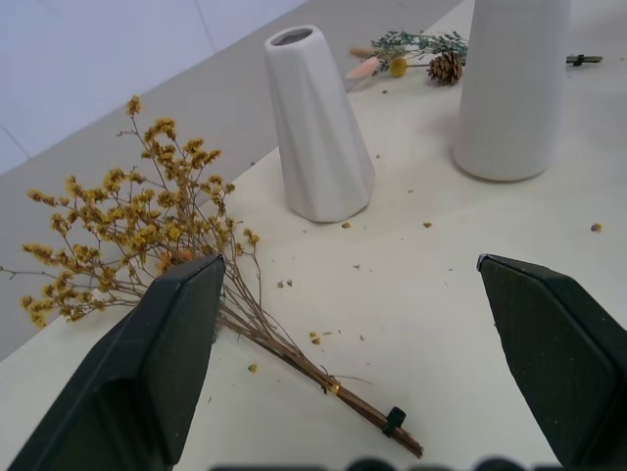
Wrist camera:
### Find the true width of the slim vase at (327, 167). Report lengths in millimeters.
59

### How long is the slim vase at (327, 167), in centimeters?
14.4

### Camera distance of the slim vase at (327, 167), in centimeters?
29.2

